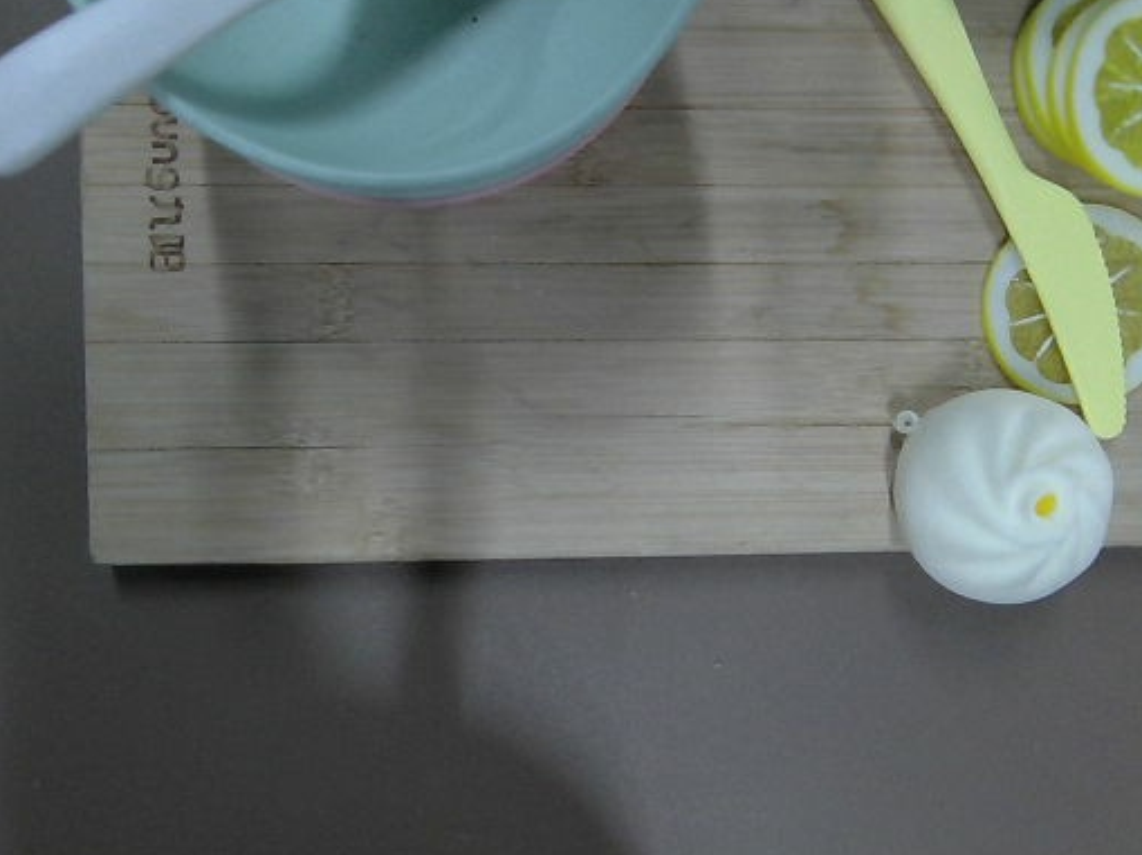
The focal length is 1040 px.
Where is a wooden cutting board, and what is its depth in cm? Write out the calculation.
Location: (651, 351)
Edges: (83, 211), (980, 193)
Apparent size = √((980 − 83)² + (211 − 193)²) = 897 px
Physical size ≈ 26.0 cm
Distance from the camera = focal length × physical size / apparent size = 1040 × 26.0 / 897 = 30.1 cm
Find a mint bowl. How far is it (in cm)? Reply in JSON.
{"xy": [443, 77], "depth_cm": 24.4}
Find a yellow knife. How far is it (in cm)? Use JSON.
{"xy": [1046, 221], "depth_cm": 29.8}
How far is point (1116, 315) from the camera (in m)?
0.30
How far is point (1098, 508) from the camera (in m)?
0.28
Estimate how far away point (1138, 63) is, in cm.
29.1
